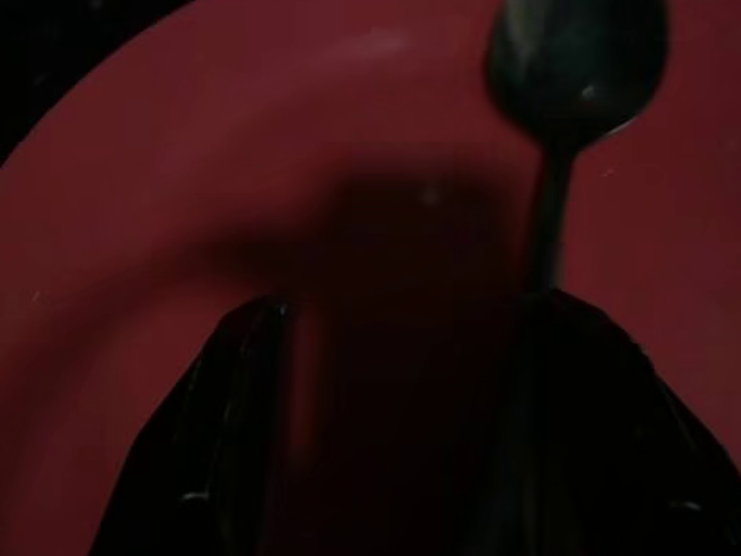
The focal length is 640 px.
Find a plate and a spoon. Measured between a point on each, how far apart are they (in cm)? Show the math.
Plate: at (298, 137), depth ≈ 15.9 cm
Spoon: at (578, 52), depth ≈ 14.4 cm
Gap in the image plane ≈ 6.7 cm
Depth gap = 15.9 - 14.4 = 1.5 cm
Distance = sqrt(gap in the image plane^2 + depth gap^2) = sqrt(6.7^2 + 1.5^2) = 6.9 cm
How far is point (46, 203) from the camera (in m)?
0.147
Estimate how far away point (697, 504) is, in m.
0.065
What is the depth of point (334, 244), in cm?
14.3
